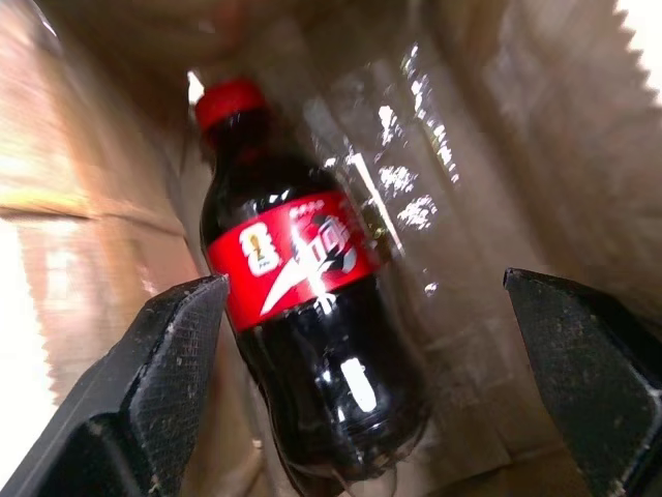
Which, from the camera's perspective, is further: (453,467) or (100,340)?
(453,467)

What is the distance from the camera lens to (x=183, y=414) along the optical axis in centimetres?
7.6

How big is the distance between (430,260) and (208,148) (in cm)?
10.2

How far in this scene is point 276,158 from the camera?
0.143 meters

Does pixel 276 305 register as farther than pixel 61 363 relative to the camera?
Yes

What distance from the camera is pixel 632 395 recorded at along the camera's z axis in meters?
0.063

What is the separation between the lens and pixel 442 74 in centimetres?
16.1

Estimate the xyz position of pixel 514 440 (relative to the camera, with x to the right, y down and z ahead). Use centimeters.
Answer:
(7.5, 7.6, 16.0)

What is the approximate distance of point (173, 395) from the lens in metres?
0.071

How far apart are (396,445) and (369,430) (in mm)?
11

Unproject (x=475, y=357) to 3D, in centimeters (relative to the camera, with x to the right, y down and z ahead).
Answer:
(6.1, 4.4, 16.4)

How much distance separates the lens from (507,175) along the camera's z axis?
0.152 m

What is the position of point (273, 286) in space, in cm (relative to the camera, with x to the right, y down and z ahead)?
(-1.7, 1.2, 13.2)

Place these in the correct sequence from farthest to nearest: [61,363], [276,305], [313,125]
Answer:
[313,125] > [276,305] > [61,363]

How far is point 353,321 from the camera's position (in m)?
0.132

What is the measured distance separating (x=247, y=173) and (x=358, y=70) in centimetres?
7.3

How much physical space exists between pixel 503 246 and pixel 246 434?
0.389ft

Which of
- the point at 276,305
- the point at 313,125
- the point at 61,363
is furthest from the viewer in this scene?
the point at 313,125

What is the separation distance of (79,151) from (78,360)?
56 mm

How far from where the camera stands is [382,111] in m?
0.173

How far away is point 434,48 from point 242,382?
0.149 m

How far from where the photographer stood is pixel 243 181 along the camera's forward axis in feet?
0.455

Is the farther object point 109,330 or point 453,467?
point 453,467
